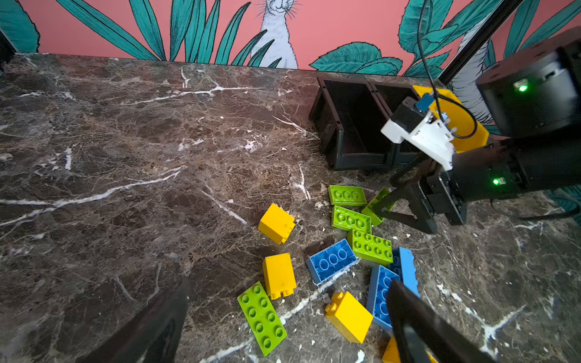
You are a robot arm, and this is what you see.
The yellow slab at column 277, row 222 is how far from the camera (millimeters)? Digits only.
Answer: 280
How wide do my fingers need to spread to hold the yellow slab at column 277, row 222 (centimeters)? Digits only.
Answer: 4.3
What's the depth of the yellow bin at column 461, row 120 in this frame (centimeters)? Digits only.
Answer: 48.0
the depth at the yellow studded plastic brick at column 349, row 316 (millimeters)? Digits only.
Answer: 237
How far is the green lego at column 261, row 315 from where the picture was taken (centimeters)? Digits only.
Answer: 23.7
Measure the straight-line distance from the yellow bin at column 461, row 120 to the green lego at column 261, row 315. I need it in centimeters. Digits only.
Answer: 57.5
